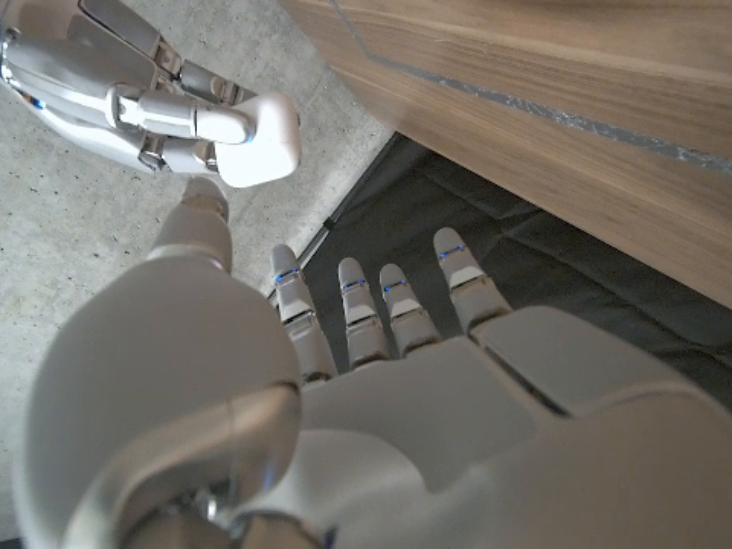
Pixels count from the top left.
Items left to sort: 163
- How far does the camera sit from the case near column 258, row 141? Answer in metres.
- ~0.198 m
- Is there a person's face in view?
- No, there isn't.
- Who's closer to the camera, point column 304, row 263 or point column 32, row 78?
- Point column 32, row 78
- I need the actual distance from point column 551, row 238 to the case near column 258, row 141, not the on-screen one. Answer in metres.
- ~0.518 m
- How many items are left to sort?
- There are 163 items left to sort.
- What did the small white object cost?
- Can't tell from the photo.
- Depth reading at point column 14, row 295? Answer in metres.
- ~0.579 m
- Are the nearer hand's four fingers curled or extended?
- Mostly extended.
